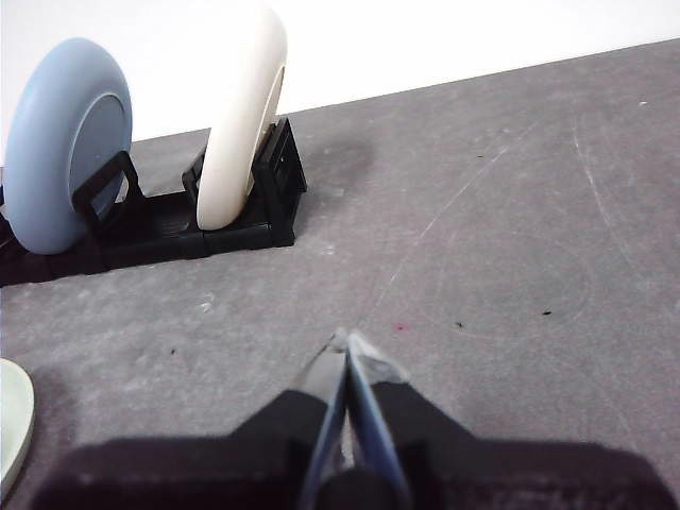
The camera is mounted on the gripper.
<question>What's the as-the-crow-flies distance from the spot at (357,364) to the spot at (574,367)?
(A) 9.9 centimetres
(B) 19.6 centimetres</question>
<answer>B</answer>
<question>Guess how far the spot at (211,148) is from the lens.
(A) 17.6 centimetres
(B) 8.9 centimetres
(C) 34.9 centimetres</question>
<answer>C</answer>
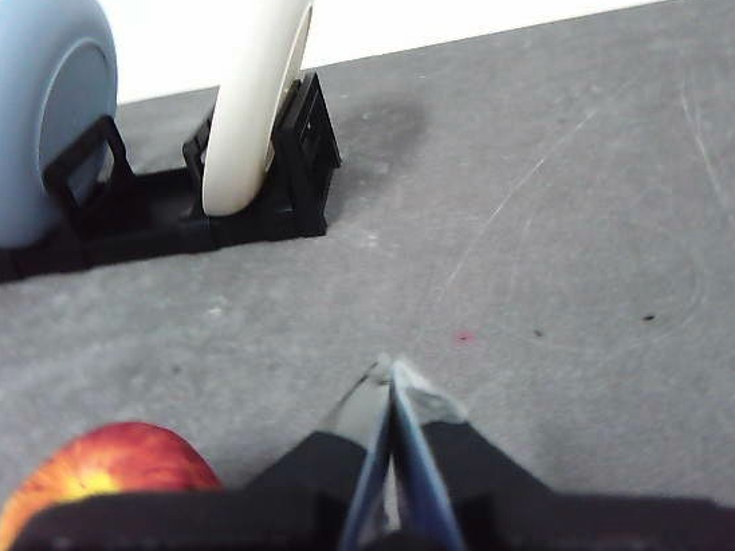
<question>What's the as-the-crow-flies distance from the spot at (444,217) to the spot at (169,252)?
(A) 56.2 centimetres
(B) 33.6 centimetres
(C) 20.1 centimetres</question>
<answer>C</answer>
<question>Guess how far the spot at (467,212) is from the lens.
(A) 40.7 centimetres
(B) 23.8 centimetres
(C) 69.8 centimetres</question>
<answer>A</answer>
